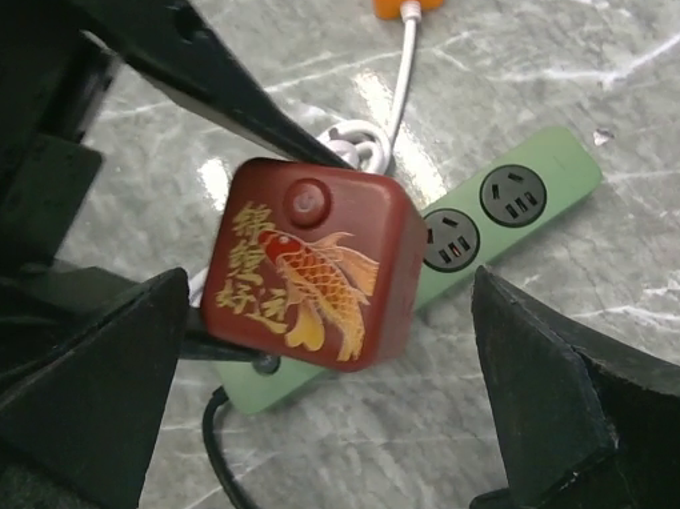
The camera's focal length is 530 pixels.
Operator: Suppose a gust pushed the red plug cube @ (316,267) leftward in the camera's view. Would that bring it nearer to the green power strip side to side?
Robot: no
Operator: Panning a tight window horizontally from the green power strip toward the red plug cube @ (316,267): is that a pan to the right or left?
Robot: left
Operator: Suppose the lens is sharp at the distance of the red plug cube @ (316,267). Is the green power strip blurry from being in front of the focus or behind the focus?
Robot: behind the focus
